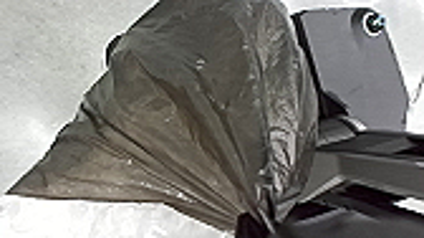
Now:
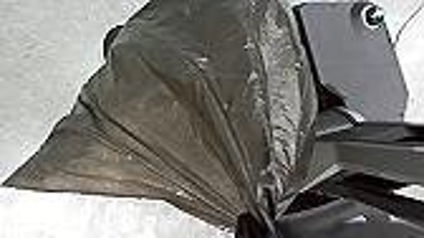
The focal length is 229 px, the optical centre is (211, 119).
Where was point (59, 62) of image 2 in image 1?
[80, 19]
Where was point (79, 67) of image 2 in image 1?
[98, 29]
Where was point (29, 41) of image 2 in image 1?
out of view
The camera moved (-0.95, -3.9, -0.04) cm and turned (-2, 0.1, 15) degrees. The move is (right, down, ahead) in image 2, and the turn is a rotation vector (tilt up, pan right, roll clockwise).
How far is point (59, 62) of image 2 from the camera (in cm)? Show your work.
In image 1: (80, 19)
Lens distortion: small
Corrected for the turn = (80, 19) rotated by (2, -0.1, -15) degrees = (55, 48)
Disparity in y = 48 − 62 = -14 px
Pixels from centre = 48 − 119 = -71 px
Depth = (focal length × move down − pixels from centre × move ahead) ÷ disparity = (229 × (-3.9) − (-71) × (-0.04)) ÷ (-14) = (-893.1 − 2.84) ÷ (-14) = -895.94 ÷ (-14) = 64.0 cm
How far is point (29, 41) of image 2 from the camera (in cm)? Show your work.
In image 1: out of view, so can't triangulate
Estimated depth ≈ 63.2 cm
